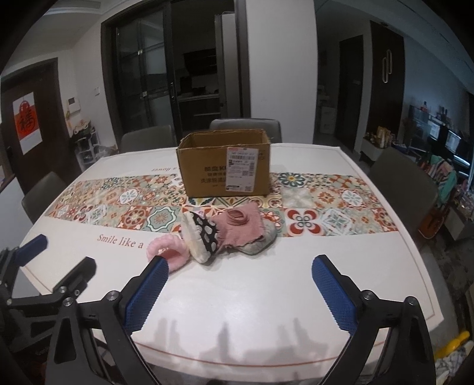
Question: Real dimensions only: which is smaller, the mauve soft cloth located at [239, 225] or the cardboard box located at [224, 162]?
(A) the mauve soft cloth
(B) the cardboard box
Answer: A

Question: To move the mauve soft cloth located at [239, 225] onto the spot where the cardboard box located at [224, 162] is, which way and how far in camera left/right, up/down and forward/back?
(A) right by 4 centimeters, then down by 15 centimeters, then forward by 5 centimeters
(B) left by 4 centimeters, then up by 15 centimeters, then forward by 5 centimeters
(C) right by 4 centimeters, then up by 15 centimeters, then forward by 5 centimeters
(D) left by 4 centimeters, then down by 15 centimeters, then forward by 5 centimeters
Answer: B

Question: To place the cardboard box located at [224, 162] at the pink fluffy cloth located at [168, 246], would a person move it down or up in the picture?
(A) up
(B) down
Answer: B

